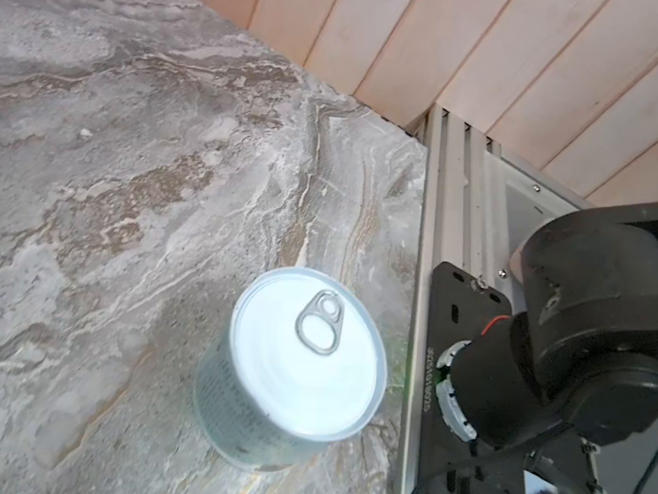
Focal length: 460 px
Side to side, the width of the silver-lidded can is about 0.071 m.
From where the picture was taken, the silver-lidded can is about 0.194 m away.
